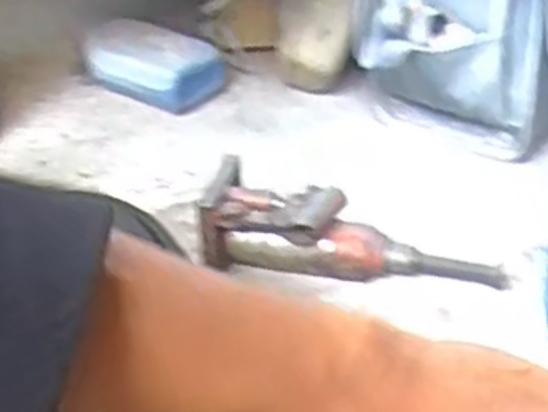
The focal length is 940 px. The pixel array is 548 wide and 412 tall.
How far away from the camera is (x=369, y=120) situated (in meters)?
1.208

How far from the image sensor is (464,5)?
3.280ft

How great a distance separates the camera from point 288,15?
1191 mm

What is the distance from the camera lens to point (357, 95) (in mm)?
1232

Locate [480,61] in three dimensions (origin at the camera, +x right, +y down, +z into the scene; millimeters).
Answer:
(211, -146, 977)

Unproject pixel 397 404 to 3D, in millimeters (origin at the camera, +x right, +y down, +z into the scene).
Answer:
(38, 62, 285)

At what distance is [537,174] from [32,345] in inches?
39.20

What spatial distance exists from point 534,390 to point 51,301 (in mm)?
156

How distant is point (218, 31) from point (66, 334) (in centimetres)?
104.9

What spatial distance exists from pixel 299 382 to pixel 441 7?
0.795 m

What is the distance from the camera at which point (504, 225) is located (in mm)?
1205

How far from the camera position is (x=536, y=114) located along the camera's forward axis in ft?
3.313

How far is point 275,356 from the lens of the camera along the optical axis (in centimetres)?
27.7

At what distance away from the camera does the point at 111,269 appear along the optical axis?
266 mm

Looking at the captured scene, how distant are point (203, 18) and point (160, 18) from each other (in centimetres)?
12.2

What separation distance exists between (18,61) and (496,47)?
802 mm

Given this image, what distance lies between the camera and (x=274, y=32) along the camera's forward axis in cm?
125.0

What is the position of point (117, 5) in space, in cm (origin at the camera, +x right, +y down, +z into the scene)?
(-21.1, -26.8, 132.1)
